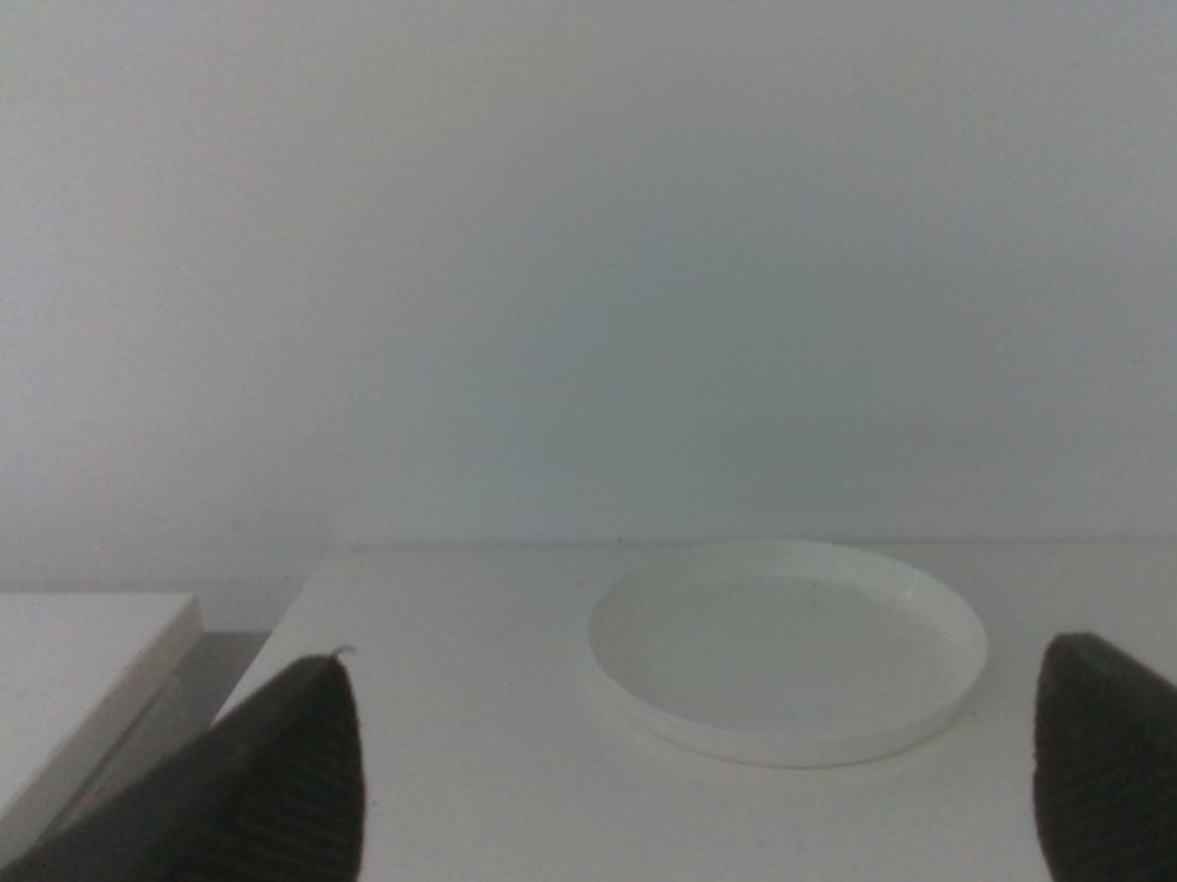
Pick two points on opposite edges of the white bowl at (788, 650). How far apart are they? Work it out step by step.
Real size ≈ 18.0 cm
Edge pixels: (592, 655), (986, 655)
Size in pixels = 986 − 592 = 394 px
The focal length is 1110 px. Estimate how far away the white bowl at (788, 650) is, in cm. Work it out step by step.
Depth = focal length × real size ÷ size in pixels = 1110 × 18.0 ÷ 394 = 50.7 cm
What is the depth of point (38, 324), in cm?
61.8
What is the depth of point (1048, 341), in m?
0.62
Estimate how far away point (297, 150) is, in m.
0.59
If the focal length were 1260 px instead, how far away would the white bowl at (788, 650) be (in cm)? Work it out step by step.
Depth = focal length × real size ÷ size in pixels = 1260 × 18.0 ÷ 394 = 57.6 cm
